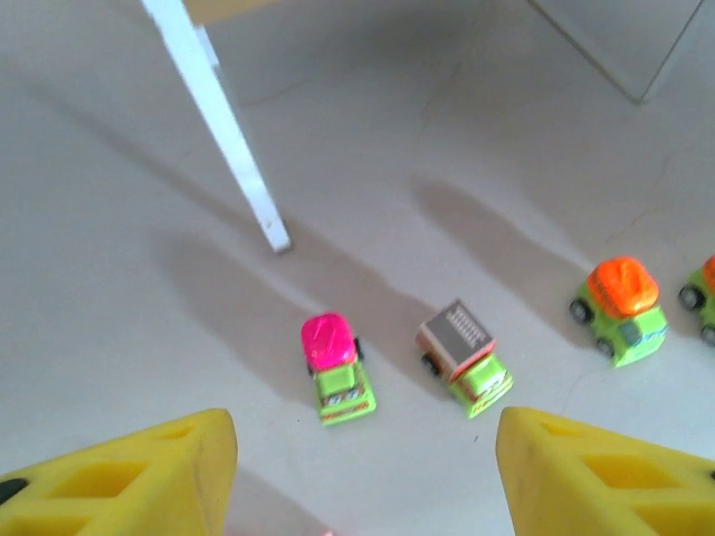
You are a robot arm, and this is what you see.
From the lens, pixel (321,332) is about 22.1 cm away.
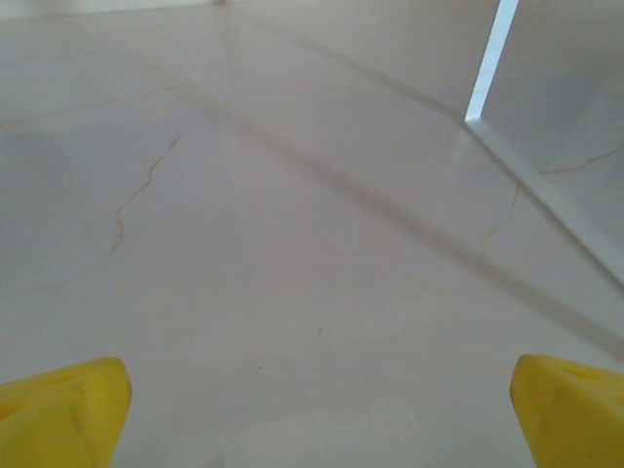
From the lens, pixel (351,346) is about 15.5 cm away.
